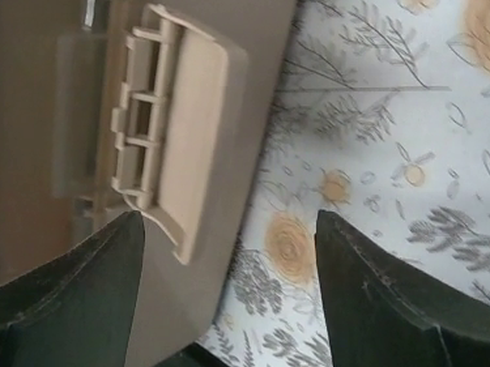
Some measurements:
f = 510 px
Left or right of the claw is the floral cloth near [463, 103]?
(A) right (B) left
A
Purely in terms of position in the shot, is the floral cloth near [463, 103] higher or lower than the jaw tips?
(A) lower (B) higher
B
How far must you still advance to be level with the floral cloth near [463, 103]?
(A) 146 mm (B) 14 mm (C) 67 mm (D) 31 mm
C
